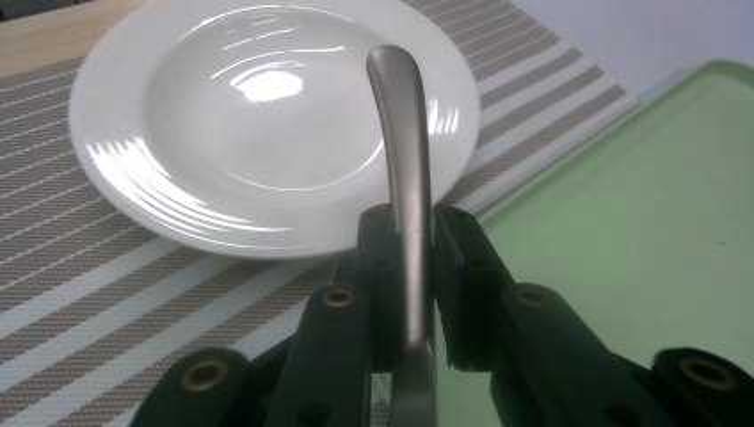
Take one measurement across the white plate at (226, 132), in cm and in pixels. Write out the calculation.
True size ≈ 19.7 cm
Opposite edges: (72, 128), (477, 128)
Apparent size = 477 - 72 = 405 px
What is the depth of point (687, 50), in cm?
33.0
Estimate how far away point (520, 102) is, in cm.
26.7
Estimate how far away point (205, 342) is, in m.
0.166
